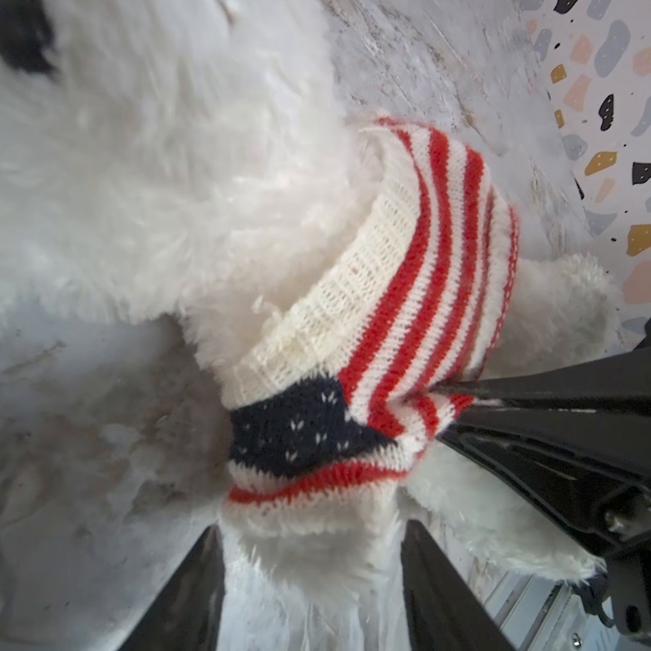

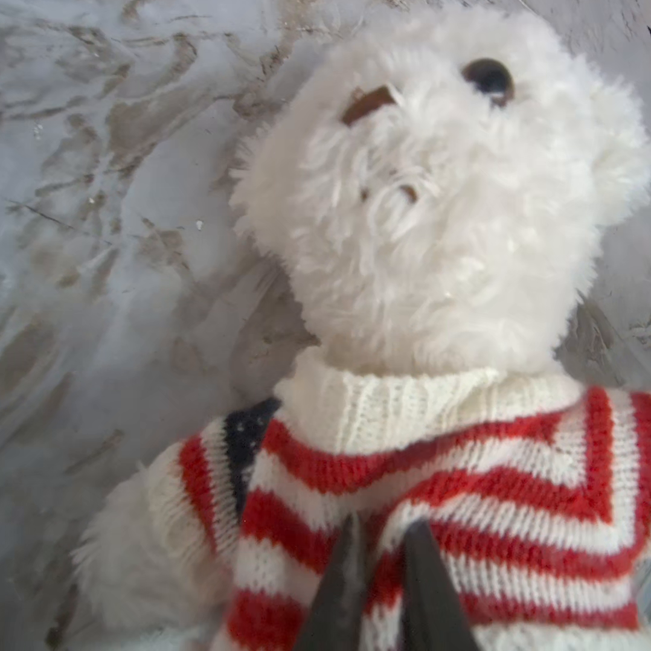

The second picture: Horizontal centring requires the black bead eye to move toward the left.
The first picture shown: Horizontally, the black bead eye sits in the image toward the left.
